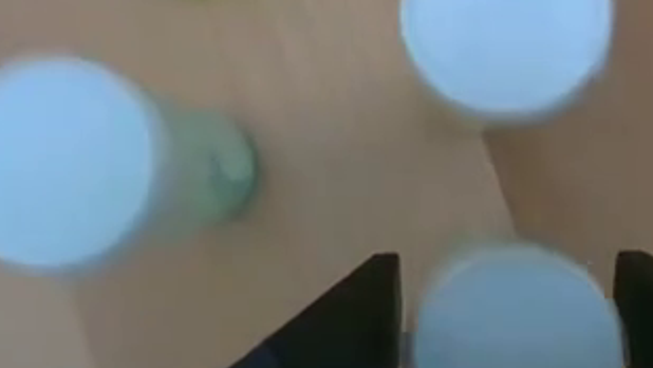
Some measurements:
closer to camera: point <599, 307> or point <377, 119>?
Answer:
Point <599, 307>.
Using depth, how far is point <326, 261> from point <229, 301>?
Answer:
2.2 centimeters.
Point <326, 261> — depth?
Answer:
14.4 centimeters.
